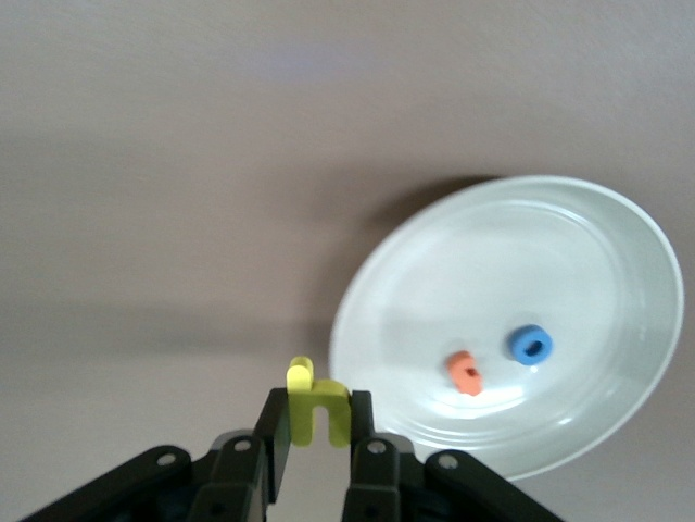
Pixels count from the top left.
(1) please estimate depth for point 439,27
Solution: 7.5 in.
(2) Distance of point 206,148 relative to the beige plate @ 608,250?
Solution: 8.7 in.
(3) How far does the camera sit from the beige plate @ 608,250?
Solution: 9.2 in.
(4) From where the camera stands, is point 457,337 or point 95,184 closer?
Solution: Point 95,184.
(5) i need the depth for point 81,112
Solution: 7.5 in.
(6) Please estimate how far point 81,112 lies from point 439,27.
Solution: 6.6 in.
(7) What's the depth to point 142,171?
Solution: 8.0 in.
